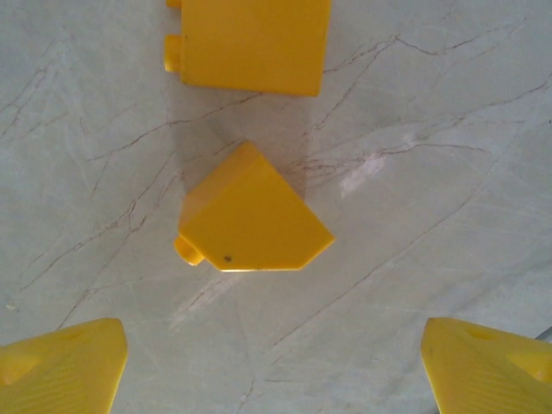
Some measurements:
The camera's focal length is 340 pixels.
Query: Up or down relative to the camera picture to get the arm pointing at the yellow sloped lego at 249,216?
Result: up
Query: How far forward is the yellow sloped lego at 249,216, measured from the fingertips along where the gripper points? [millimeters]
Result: 8
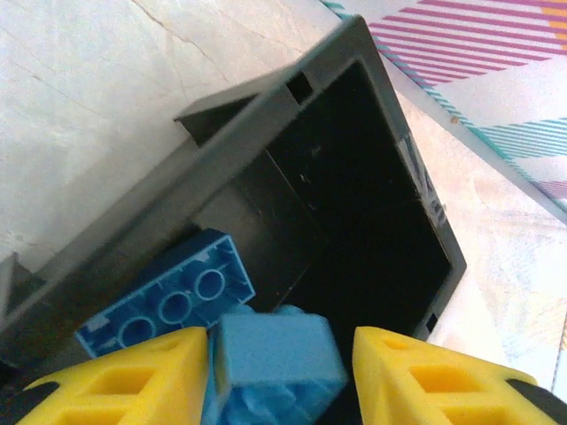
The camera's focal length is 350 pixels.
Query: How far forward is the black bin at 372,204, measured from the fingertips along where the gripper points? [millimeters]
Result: 72
